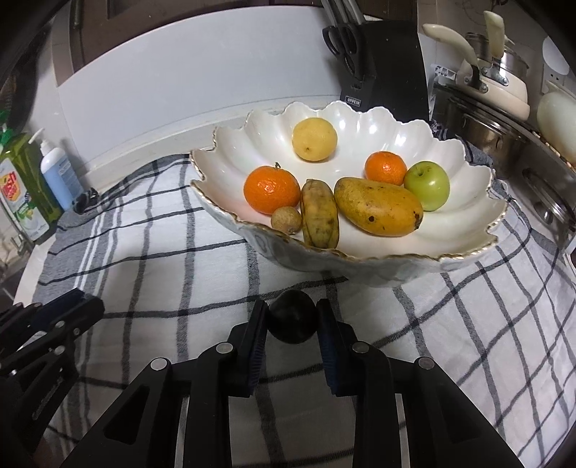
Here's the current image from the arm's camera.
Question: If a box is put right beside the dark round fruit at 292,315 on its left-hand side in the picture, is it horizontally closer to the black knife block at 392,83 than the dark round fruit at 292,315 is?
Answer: no

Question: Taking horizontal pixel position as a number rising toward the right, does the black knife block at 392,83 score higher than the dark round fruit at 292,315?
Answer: yes

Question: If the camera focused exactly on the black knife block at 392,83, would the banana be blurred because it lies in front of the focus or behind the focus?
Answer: in front of the focus

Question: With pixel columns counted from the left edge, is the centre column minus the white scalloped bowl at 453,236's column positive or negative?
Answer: negative

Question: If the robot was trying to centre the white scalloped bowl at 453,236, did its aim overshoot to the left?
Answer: yes

